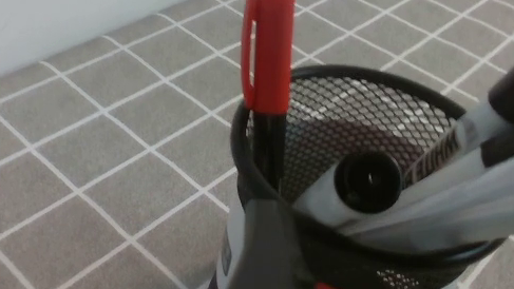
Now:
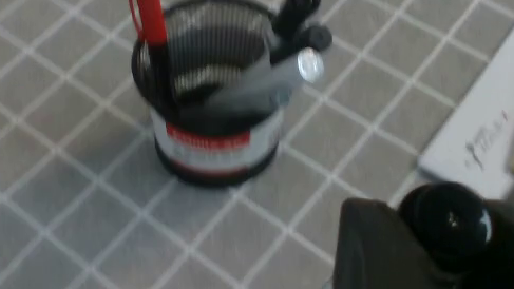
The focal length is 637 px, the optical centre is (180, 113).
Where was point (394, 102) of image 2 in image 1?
out of view
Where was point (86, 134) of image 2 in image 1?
[95, 279]
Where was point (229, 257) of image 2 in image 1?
out of view
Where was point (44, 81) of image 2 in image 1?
[45, 193]
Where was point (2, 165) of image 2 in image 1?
out of view
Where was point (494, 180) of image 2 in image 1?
out of view
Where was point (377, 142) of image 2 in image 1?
out of view
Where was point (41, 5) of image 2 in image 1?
[61, 99]
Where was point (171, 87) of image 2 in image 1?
[284, 194]
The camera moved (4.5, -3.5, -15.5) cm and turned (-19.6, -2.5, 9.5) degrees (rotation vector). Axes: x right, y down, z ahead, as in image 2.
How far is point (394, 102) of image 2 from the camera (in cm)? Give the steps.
Same point in image 1: out of view, so can't triangulate
Depth ≈ 43.3 cm
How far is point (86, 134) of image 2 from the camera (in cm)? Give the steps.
Same point in image 1: (95, 279)
Lens distortion: small
Without the rotation = (95, 279) rotated by (19.6, 2.5, -9.5) degrees = (135, 67)
Shift in y = 67 - 134 = -67 px
Pixels from centre = 67 - 113 = -46 px
Depth = (focal length * move down - pixels from centre * move ahead) / shift = (637 * (-3.5) - (-46) * (-15.5)) / (-67) = (-2229.5 - 713) / (-67) = -2942.5 / (-67) = 43.9 cm
